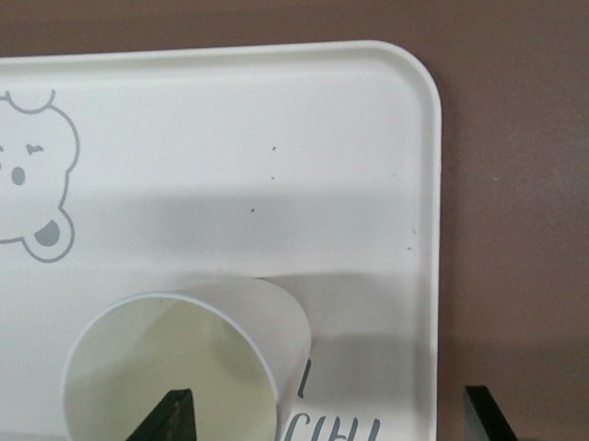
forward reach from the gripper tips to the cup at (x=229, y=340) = 65 millimetres
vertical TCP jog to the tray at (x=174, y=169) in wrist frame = 82 millimetres up
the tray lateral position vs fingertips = 81 millimetres to the left
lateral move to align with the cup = 54 millimetres to the left
